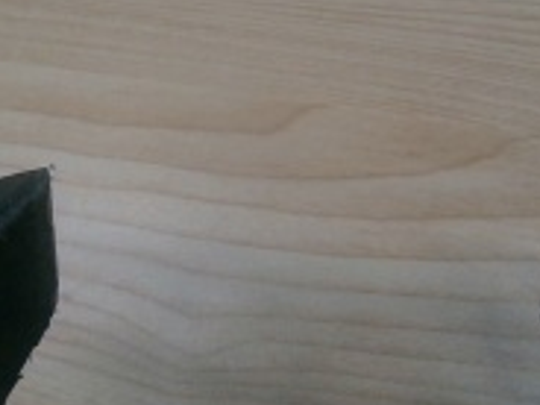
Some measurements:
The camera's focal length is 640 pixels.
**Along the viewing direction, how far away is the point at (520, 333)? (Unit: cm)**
13.2

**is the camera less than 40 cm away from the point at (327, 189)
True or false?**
True.

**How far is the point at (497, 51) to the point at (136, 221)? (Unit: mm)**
111

